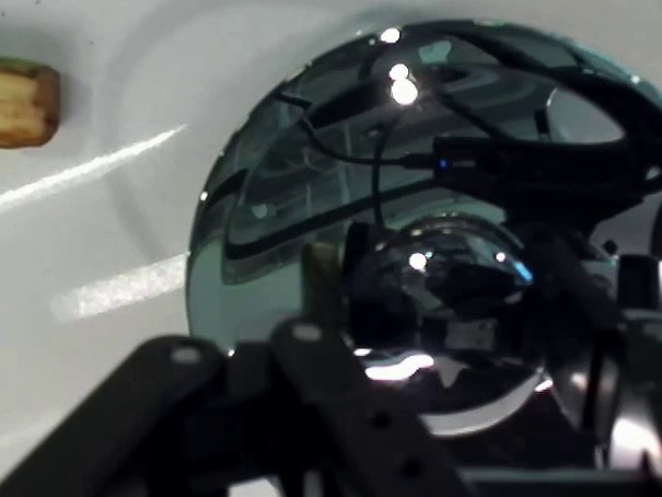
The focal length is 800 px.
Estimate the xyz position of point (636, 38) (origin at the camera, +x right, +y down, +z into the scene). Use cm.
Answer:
(7.0, -4.8, 18.7)

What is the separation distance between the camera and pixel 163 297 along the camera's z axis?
0.731 ft

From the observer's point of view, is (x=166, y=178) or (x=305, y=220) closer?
(x=305, y=220)

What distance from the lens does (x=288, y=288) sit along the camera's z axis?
18.8 cm

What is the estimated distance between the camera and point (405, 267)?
0.562 ft

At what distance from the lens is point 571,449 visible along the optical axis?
0.172 m

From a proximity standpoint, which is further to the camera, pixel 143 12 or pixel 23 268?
pixel 23 268

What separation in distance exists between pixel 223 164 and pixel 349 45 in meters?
0.041

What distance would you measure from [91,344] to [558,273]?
13.7cm

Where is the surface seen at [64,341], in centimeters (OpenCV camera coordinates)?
(-7.8, 2.7, 23.1)

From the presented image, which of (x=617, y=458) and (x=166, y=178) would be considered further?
(x=166, y=178)

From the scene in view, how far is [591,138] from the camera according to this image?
6.82 inches

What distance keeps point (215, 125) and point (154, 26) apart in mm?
29

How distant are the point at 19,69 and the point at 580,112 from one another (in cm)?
12.8

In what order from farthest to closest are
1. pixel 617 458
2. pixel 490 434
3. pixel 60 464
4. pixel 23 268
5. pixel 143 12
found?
pixel 23 268 → pixel 143 12 → pixel 490 434 → pixel 617 458 → pixel 60 464

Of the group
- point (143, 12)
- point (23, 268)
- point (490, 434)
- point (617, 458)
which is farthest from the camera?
point (23, 268)

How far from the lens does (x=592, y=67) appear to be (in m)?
0.172

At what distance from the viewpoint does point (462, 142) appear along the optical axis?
0.581 ft

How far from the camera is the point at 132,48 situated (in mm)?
202

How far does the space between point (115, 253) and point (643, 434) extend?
15.5 centimetres

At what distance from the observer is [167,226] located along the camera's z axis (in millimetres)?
216

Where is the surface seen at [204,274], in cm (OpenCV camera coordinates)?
(-3.1, 0.6, 19.6)

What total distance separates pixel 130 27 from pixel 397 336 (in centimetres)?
10.3
